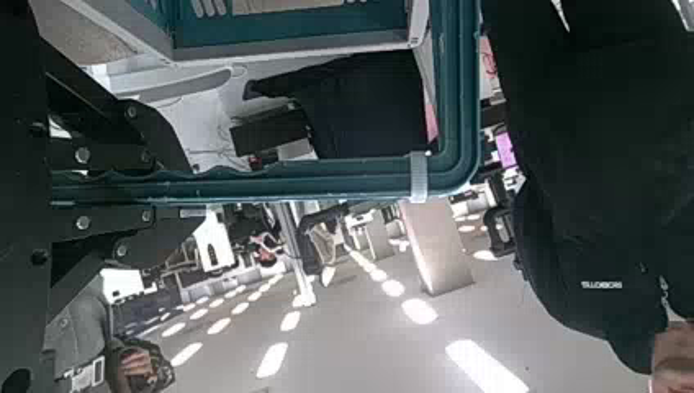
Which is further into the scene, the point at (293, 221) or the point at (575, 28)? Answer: The point at (293, 221)
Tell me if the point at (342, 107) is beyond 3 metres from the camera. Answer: No
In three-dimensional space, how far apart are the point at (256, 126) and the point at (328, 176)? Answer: 2.61 metres
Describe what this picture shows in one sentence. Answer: A tilted, seemingly upside-down view of a large indoor space with rows of bright ceiling lights, a plastic crate at the top, dark mechanical parts on the left and a person in black clothing on the right.
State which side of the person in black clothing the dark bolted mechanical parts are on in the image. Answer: The dark bolted mechanical parts are to the left of the person in black clothing.
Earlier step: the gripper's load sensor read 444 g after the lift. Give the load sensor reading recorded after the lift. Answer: The load sensor read 444 g after the lift.
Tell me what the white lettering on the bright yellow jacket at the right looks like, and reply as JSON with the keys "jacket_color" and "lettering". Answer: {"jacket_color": "black, not bright yellow", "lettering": "a small line of white letters that appears upside down"}
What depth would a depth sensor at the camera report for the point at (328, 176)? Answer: 0.15 metres
